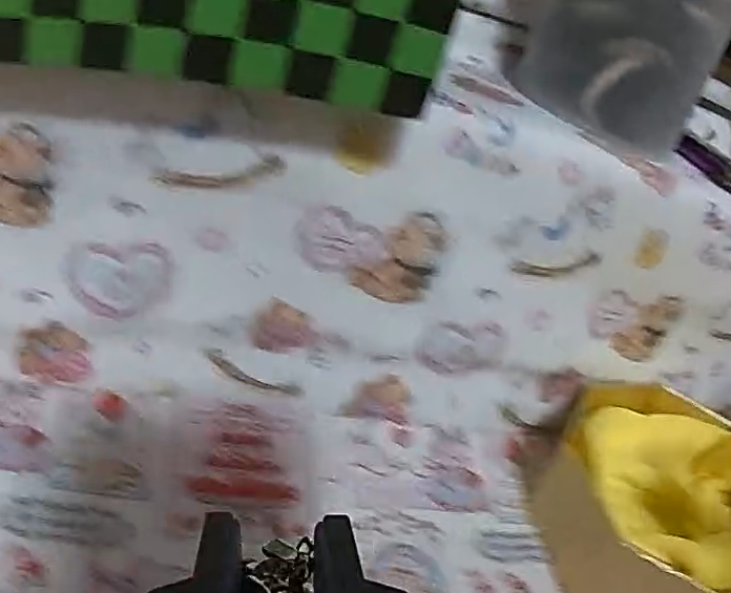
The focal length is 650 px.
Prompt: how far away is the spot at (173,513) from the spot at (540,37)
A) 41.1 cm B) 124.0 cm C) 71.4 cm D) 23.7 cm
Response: D

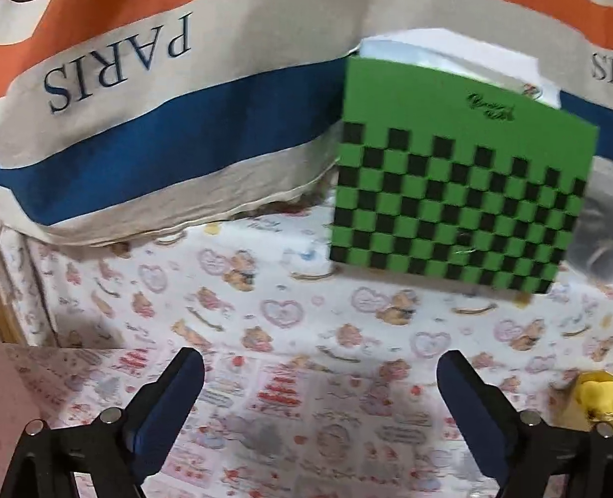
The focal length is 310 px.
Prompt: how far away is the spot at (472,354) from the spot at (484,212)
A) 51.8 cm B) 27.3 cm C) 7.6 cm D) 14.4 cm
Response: D

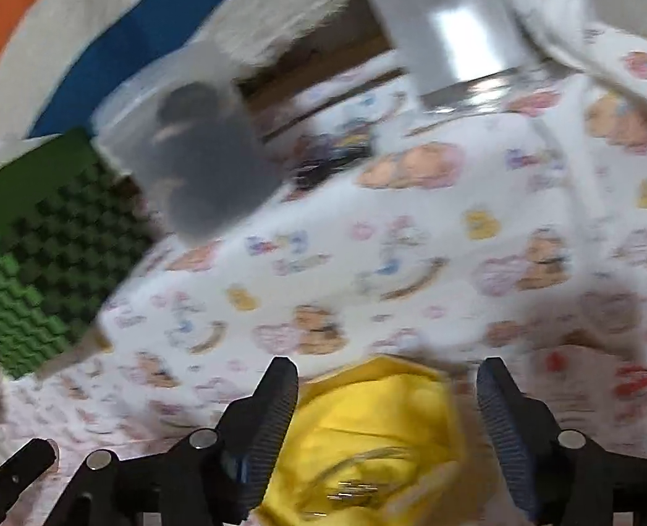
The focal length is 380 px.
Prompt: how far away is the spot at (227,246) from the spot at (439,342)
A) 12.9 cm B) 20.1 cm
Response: A

